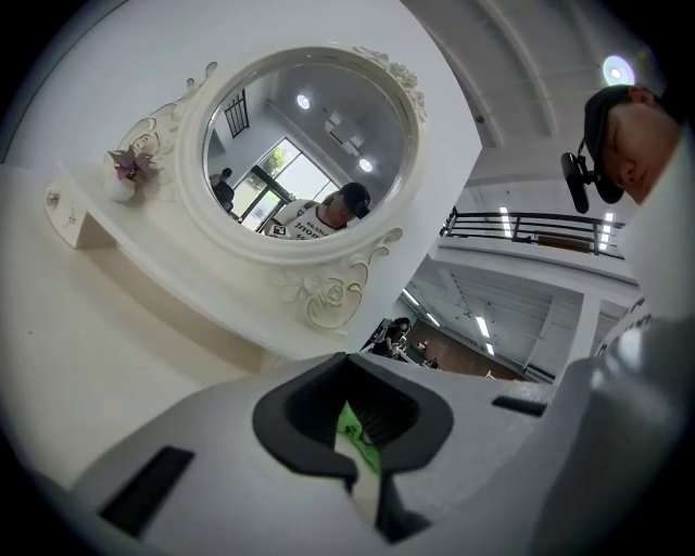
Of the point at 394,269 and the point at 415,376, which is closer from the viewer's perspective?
the point at 415,376

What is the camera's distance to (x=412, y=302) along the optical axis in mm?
4974

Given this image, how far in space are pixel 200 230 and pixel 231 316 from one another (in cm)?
17.4

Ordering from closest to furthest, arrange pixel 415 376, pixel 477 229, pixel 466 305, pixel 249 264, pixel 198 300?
pixel 415 376 < pixel 198 300 < pixel 249 264 < pixel 477 229 < pixel 466 305

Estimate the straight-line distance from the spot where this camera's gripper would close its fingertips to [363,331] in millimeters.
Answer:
381

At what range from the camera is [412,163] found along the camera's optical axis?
374mm

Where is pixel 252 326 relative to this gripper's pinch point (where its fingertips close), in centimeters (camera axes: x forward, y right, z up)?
(9.8, -14.1, -1.8)

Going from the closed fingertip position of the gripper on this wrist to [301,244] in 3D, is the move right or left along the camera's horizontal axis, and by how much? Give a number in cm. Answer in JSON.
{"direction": "left", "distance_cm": 9.4}

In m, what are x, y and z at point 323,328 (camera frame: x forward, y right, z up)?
(0.364, -0.054, -0.121)

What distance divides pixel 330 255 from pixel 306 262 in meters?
0.050

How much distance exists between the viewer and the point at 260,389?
0.198 ft

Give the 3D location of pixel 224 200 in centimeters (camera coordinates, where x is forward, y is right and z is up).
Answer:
(25.7, -23.6, 14.6)

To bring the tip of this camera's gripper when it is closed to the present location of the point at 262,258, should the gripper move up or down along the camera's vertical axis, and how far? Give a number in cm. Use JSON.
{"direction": "up", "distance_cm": 8.4}

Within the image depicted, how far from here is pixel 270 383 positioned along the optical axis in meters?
0.065

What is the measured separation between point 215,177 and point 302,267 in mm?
258

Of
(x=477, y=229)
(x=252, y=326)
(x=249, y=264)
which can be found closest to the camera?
(x=252, y=326)

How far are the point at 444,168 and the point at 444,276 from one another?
3.316 metres

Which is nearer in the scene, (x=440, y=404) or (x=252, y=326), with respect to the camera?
(x=440, y=404)

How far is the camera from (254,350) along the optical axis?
0.939 feet

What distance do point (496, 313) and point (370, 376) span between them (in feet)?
15.123

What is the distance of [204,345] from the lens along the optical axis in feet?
0.663

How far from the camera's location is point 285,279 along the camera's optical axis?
1.025 ft

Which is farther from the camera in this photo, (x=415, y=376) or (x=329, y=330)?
(x=329, y=330)

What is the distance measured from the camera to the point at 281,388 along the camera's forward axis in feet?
0.205

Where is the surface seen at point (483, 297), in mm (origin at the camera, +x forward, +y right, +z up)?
(2880, 2903, -451)

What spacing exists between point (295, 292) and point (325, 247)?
11.0 cm

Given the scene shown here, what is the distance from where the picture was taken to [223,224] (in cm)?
23.6
